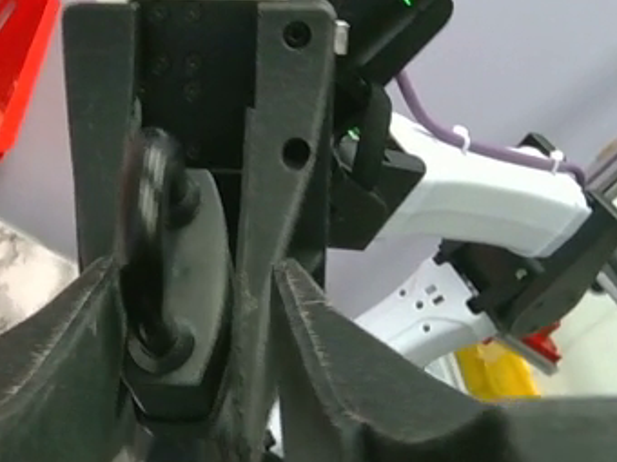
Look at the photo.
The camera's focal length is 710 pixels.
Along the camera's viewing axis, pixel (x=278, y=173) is 187 mm out.
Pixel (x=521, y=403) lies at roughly 37 mm from the camera.
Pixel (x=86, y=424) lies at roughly 108 mm from the camera.
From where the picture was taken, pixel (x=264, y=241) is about 180 mm away.
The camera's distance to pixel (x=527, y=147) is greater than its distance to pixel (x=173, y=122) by 310 mm.
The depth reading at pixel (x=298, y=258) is 213 mm.
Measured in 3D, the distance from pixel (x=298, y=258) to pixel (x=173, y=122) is 55 mm.
